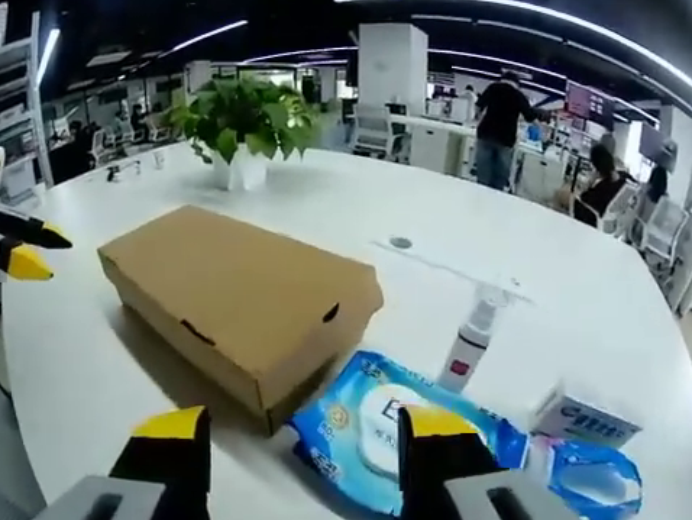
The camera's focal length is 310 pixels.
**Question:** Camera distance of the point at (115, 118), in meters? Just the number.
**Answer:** 4.501

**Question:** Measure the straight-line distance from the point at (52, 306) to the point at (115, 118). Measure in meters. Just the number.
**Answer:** 6.741

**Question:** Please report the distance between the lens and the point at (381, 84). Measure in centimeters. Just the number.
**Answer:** 484.9

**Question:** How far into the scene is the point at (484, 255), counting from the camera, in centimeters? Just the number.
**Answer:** 51.0

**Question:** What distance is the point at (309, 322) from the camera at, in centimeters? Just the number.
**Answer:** 21.1

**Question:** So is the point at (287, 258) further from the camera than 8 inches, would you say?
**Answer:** Yep

